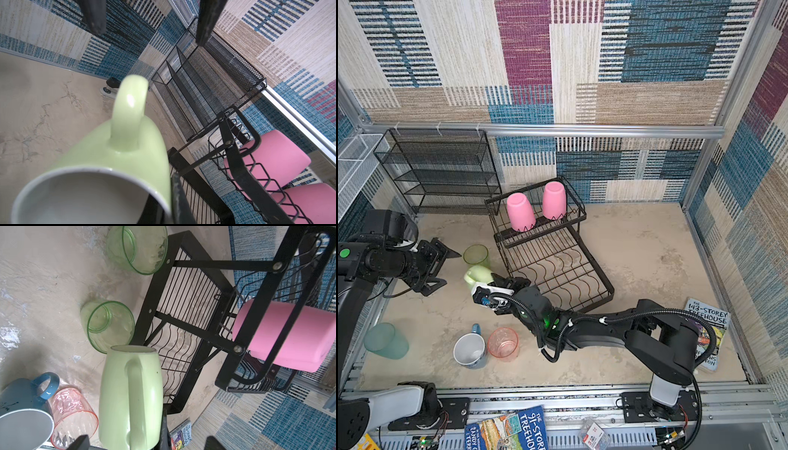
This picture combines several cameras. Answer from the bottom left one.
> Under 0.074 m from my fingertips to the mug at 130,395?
yes
